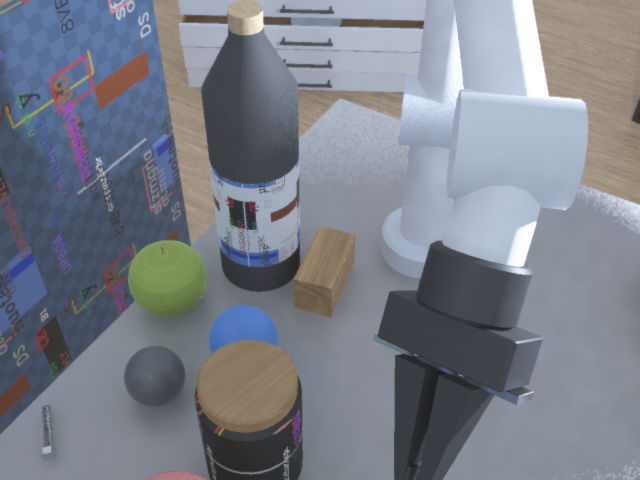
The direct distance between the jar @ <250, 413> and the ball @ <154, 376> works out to 15.5 cm.
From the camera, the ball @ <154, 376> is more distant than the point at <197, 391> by 10.4 cm.
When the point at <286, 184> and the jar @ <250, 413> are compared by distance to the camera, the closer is the jar @ <250, 413>.
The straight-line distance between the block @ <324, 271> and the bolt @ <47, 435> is 30.6 cm.
